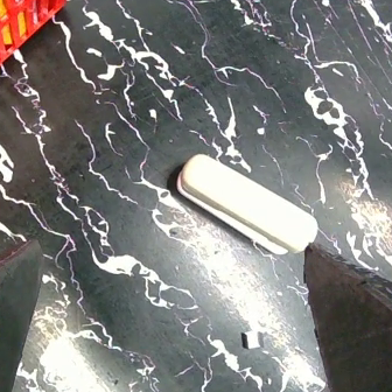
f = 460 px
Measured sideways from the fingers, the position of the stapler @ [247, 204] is 2 inches right.
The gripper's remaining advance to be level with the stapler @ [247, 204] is 5 inches.
